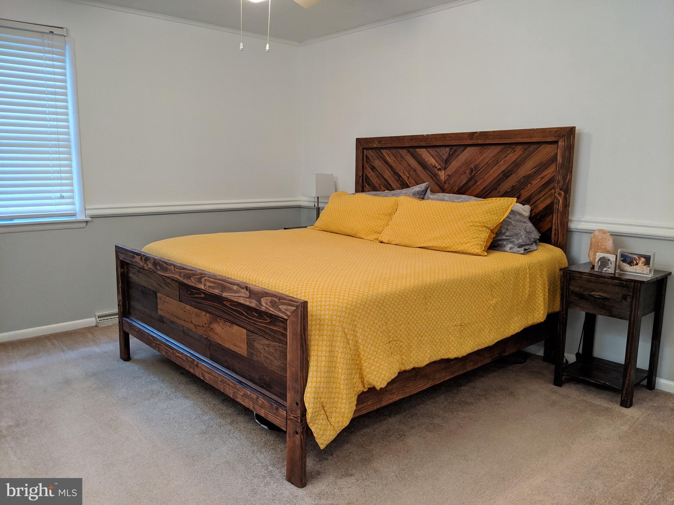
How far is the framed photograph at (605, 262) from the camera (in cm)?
296.4
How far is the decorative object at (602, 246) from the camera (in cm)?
310.1
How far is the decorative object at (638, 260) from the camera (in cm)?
291.9
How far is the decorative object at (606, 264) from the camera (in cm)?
296.4
